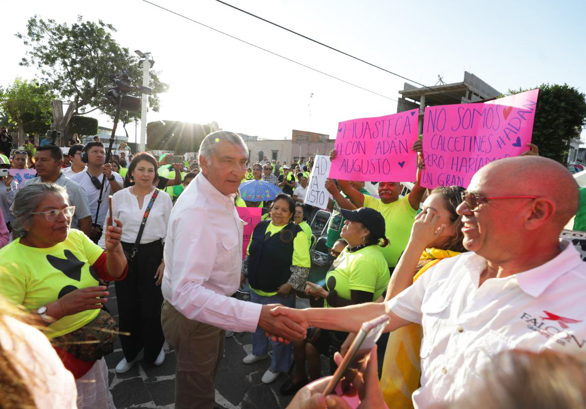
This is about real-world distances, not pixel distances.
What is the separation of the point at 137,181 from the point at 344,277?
250 cm

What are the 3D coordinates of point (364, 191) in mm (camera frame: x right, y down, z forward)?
(1225, -225, 5668)

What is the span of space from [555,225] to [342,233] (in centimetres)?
192

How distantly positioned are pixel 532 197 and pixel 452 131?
2.29 m

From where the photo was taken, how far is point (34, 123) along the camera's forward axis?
29.6 m

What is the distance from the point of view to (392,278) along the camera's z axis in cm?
214

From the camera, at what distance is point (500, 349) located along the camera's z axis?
46.7 inches

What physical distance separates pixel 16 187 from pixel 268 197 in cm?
412

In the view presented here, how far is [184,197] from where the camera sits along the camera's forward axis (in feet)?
7.39

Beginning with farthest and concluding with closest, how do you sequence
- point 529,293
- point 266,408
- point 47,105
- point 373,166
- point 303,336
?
point 47,105, point 373,166, point 266,408, point 303,336, point 529,293

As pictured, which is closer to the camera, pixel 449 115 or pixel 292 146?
pixel 449 115

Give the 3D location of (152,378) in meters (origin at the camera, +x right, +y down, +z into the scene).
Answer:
(-1.41, 1.74, 3.33)

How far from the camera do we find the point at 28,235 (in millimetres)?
2016

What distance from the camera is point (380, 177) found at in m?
3.84

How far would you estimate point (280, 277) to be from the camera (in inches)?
139

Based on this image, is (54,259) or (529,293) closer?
(529,293)

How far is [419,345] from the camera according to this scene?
196 cm

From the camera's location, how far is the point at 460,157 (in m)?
3.29

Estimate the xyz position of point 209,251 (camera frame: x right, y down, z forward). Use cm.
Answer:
(-53, 30, 211)

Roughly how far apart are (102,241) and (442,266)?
3381 millimetres

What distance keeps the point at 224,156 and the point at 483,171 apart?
1.58m

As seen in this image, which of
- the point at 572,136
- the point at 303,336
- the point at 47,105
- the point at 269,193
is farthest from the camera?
the point at 47,105

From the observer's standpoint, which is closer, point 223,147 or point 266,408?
point 223,147
